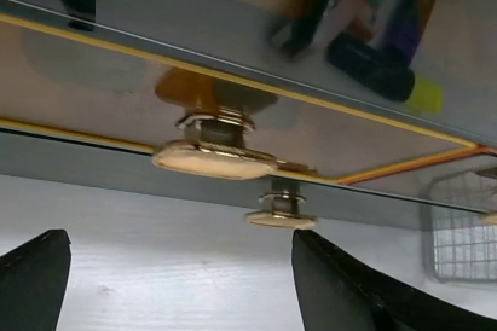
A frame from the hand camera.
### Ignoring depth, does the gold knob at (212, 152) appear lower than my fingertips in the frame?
No.

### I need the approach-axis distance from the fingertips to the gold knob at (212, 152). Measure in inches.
0.5 inches in the pointing direction.

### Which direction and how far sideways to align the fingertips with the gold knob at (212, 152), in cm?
For the gold knob at (212, 152): 1.1 centimetres to the right.

